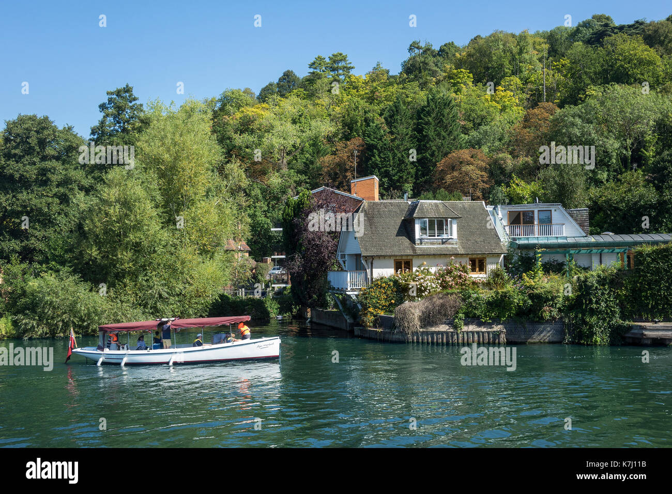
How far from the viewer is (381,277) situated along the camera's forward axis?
40219 millimetres

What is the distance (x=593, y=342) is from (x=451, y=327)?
329 inches

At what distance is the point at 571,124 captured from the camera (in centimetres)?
6209

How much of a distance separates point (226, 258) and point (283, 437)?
3540cm

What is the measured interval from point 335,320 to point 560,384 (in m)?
24.2

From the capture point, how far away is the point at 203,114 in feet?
187

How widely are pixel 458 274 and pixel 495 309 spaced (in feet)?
14.6

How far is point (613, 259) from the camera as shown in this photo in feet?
148

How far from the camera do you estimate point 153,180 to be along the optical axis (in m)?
47.5

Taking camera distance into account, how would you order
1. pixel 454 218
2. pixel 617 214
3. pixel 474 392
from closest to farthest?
1. pixel 474 392
2. pixel 454 218
3. pixel 617 214

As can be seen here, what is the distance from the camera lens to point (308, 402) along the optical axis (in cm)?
2159

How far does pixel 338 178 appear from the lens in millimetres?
76375

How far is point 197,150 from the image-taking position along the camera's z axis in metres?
49.2

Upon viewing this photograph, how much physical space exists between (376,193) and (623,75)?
47.6 m

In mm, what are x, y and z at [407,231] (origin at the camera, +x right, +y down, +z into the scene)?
(5695, -1222, 44750)

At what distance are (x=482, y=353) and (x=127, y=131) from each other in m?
56.5

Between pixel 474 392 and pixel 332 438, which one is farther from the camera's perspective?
pixel 474 392

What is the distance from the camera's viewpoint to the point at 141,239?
4428 cm

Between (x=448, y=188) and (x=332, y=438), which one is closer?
(x=332, y=438)

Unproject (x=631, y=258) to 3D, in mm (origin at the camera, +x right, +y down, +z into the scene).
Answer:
(23414, 879, 44188)

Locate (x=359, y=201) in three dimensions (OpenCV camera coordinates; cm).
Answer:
(219, -431, 5325)

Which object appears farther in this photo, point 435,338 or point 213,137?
point 213,137

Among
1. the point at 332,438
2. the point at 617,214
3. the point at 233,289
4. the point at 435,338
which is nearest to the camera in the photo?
the point at 332,438
